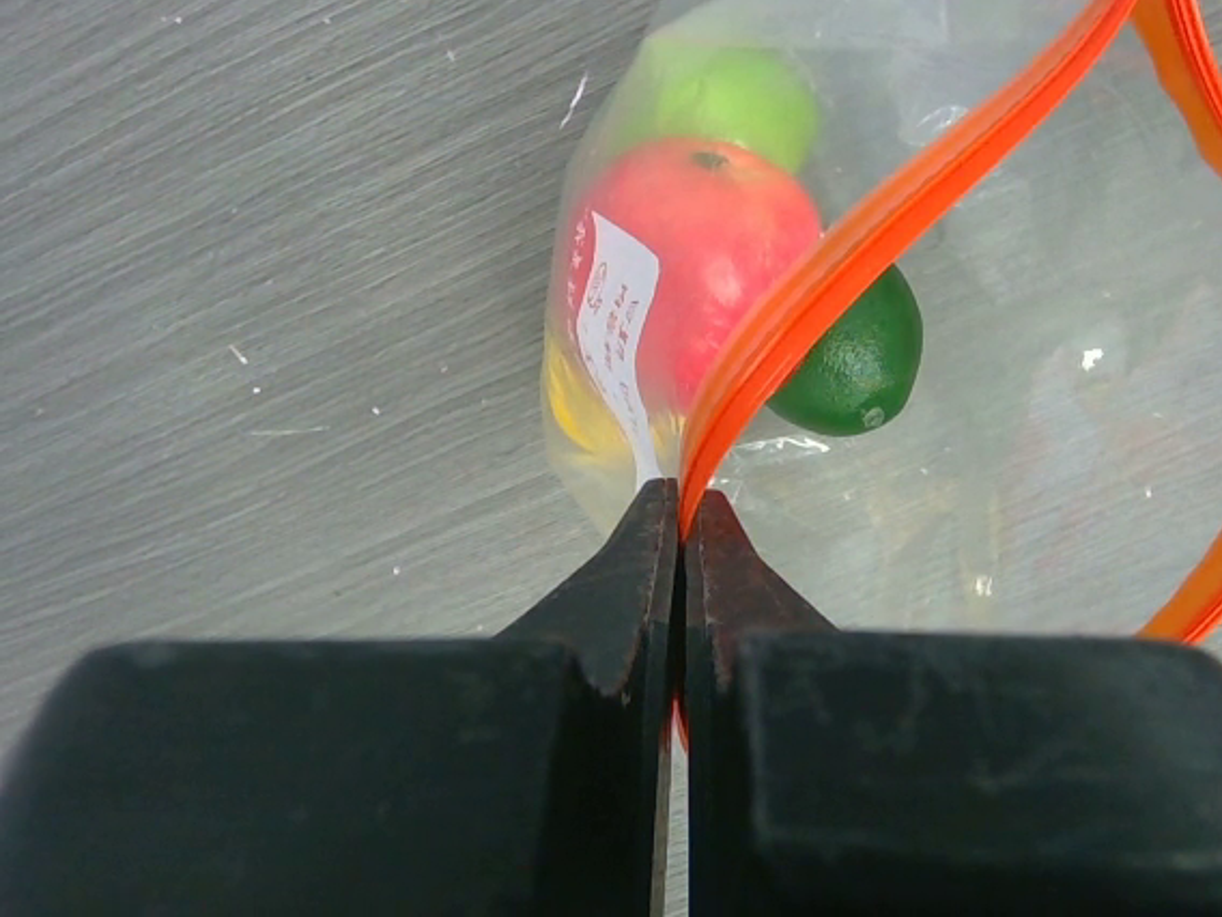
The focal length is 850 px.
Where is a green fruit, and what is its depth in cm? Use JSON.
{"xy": [853, 379], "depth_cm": 28.0}
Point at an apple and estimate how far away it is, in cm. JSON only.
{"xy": [723, 222], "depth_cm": 22.0}
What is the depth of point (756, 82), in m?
0.335
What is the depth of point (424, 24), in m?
0.352
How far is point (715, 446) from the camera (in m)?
0.125
